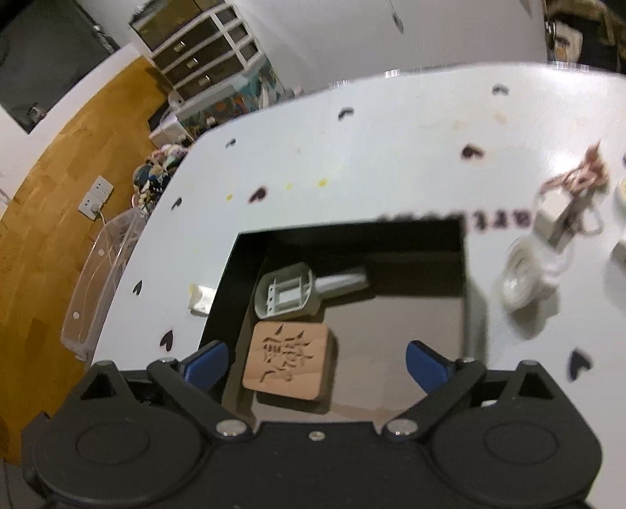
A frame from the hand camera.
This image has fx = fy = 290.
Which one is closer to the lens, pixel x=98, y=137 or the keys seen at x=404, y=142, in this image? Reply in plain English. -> I don't see any keys in this image.
